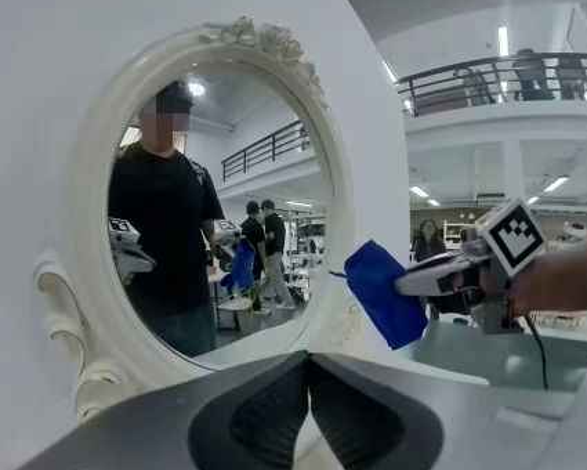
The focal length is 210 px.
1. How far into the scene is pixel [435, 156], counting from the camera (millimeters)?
Depth: 2826 millimeters.
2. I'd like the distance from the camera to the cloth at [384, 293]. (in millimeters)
It's about 266 millimeters away.
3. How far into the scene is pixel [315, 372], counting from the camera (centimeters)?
Roughly 9.0 centimeters from the viewpoint.
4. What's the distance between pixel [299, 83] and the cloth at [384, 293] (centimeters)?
43.5 centimeters or so.
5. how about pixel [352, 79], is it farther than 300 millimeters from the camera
Yes.
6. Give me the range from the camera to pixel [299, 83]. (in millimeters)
The depth is 390 millimeters.
